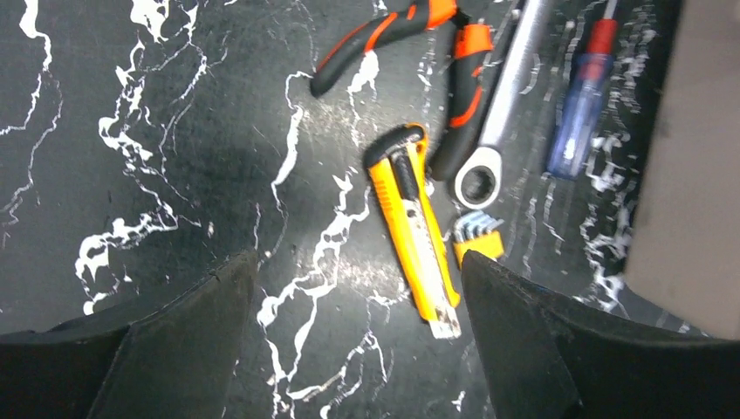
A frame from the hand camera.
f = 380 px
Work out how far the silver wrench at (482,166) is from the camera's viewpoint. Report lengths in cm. About 24.4 centimetres from the camera.
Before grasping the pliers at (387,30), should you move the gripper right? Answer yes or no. Yes.
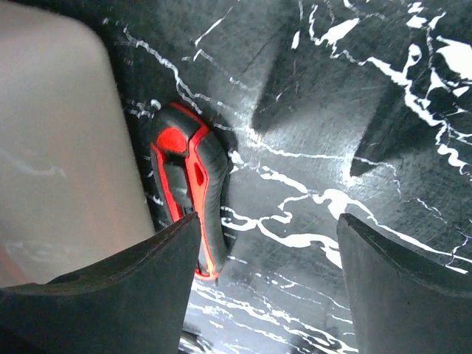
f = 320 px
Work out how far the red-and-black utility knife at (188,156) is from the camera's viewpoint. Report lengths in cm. About 15.8 centimetres from the camera.
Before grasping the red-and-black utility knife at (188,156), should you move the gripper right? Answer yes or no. No.
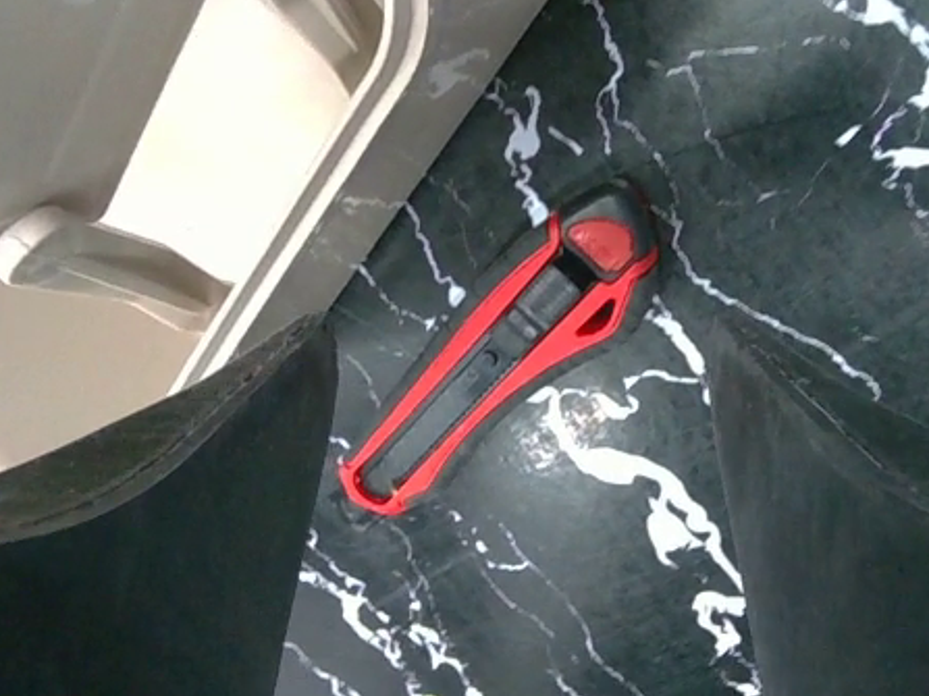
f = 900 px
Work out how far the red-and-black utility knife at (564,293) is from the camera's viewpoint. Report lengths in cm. About 24.3 centimetres from the camera.
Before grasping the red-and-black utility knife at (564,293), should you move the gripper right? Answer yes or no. Yes.
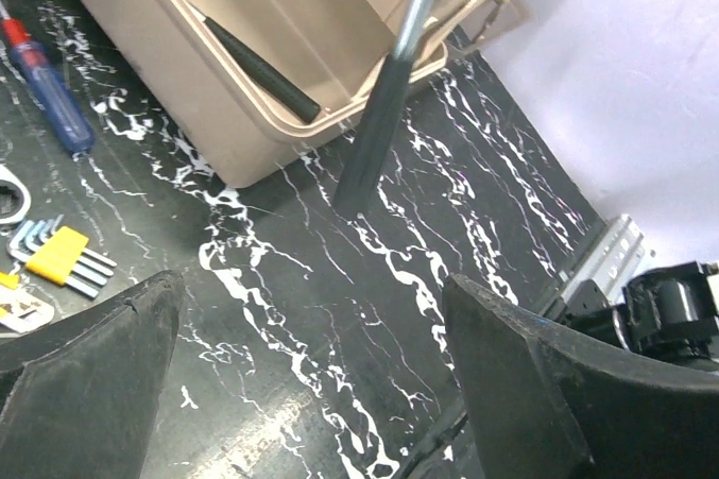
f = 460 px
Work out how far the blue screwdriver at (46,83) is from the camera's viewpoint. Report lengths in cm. About 30.5 centimetres from the camera.
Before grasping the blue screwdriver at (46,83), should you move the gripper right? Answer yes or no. No.
